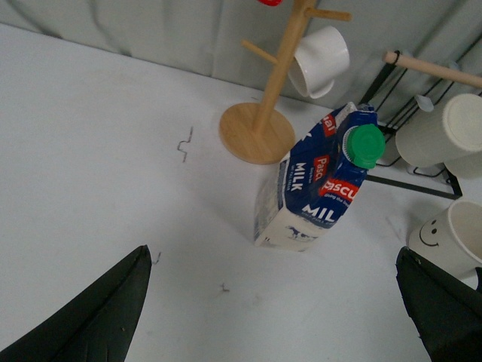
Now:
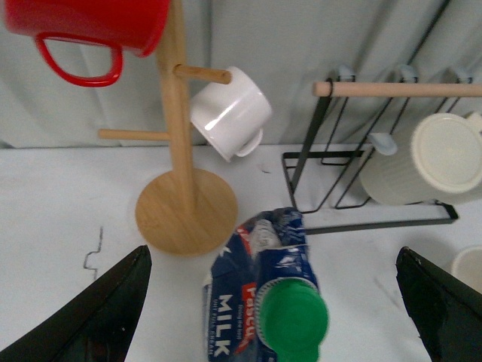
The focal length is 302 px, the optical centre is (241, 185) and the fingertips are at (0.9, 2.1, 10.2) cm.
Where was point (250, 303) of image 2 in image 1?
[319, 166]
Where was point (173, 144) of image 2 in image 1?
[277, 69]
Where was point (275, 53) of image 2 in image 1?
[360, 26]
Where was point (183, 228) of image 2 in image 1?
[253, 143]
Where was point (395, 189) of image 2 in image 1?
[421, 145]
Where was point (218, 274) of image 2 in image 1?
[295, 153]
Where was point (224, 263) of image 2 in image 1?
[303, 145]
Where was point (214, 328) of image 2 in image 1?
[291, 178]
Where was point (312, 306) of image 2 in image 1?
[376, 137]
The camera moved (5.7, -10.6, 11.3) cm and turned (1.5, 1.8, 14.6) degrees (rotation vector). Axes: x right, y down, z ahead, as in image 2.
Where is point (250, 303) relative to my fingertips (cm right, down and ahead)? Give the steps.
Match in image 1: (319, 166)
Lens distortion: small
Without the rotation = (319, 166) rotated by (-1.5, -1.8, -14.6) degrees = (303, 156)
Shift in y = 156 − 303 = -147 px
Pixels from centre = 156 − 185 = -29 px
Depth = (focal length × move down − pixels from centre × move ahead) ÷ shift = (302 × (-10.6) − (-29) × 11.3) ÷ (-147) = (-3201.2 − (-327.7)) ÷ (-147) = -2873.5 ÷ (-147) = 19.5 cm
Right of the camera = (x − centre x) × depth ÷ focal length = (250 − 241) × 19.5 ÷ 302 = 0.6 cm
Down from the camera = (y − centre y) × depth ÷ focal length = (303 − 185) × 19.5 ÷ 302 = 7.6 cm
Offset = (right, down, depth) − fingertips = (0.6, 7.6, 19.5) − (0.9, 2.1, 10.2) = (-0.3, 5.5, 9.3) cm
Between the fingers? no
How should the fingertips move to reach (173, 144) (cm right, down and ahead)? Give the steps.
Match in image 1: (277, 69)
Lens distortion: small
Without the rotation = (277, 69) rotated by (-1.5, -1.8, -14.6) degrees = (238, 74)
Shift in y = 74 − 144 = -70 px
Pixels from centre = 74 − 185 = -111 px
Depth = (focal length × move down − pixels from centre × move ahead) ÷ shift = (302 × (-10.6) − (-111) × 11.3) ÷ (-70) = (-3201.2 − (-1254.3)) ÷ (-70) = -1946.9 ÷ (-70) = 27.8 cm
Right of the camera = (x − centre x) × depth ÷ focal length = (173 − 241) × 27.8 ÷ 302 = -6.3 cm
Down from the camera = (y − centre y) × depth ÷ focal length = (144 − 185) × 27.8 ÷ 302 = -3.8 cm
Offset = (right, down, depth) − fingertips = (-6.3, -3.8, 27.8) − (0.9, 2.1, 10.2) = (-7.2, -5.9, 17.6) cm
Between the fingers? no
